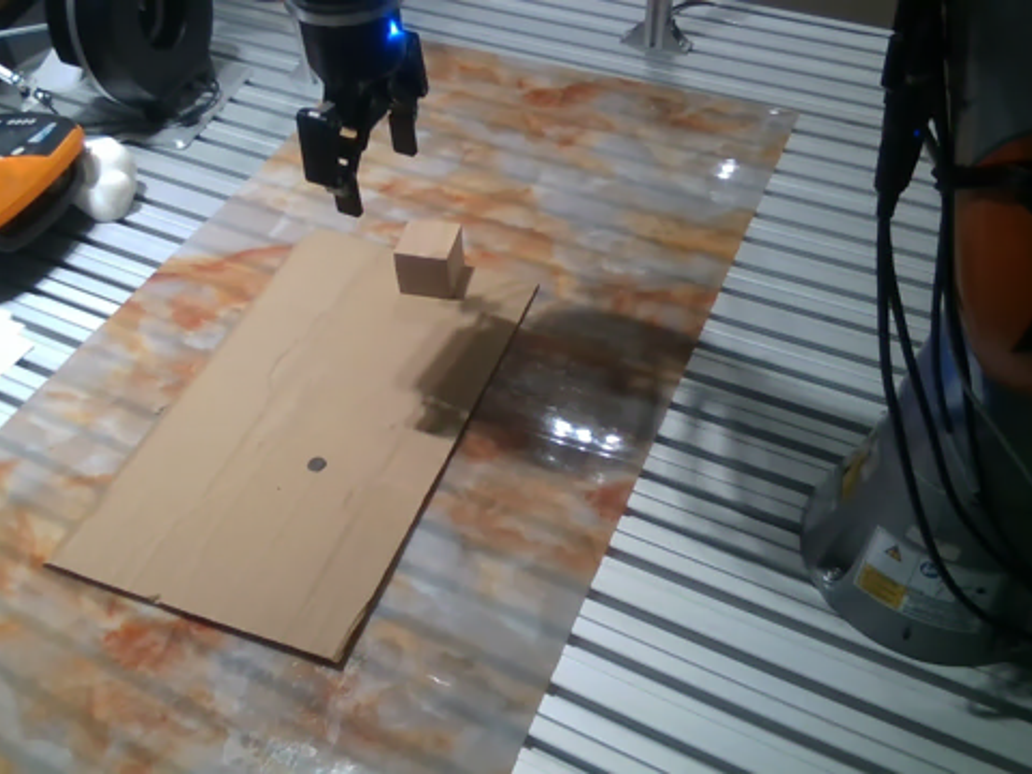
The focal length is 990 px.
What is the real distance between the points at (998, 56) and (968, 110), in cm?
3.0
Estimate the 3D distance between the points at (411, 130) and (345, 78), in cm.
12.1
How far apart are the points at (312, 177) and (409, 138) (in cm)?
12.2
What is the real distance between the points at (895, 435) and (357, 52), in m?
0.47
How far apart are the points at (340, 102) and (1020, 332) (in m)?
0.49
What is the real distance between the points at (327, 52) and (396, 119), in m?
0.13
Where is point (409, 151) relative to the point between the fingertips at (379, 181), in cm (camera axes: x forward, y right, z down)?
2.1, 2.3, -3.0
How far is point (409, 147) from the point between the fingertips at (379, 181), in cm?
4.4
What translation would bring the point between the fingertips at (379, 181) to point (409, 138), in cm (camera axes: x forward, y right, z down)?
1.0, 2.4, -3.9
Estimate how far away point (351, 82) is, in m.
0.73
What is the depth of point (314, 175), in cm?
75.7
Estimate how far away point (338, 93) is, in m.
0.73
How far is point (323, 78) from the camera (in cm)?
73.0
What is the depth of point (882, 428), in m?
0.71
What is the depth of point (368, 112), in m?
0.75
